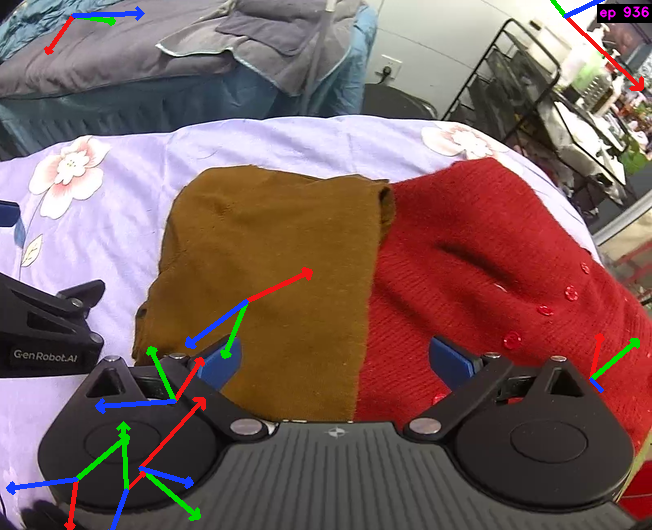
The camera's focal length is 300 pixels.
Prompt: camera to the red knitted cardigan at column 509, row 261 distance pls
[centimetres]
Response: 26.4

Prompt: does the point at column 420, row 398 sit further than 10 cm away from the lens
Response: yes

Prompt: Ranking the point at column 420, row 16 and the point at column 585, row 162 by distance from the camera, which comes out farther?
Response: point at column 420, row 16

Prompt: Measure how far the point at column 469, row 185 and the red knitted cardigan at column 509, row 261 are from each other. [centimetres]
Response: 9.0

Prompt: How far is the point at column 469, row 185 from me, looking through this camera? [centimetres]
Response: 29.1

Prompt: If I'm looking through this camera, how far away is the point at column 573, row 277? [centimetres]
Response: 24.3

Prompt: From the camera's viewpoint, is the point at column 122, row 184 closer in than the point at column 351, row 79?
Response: yes

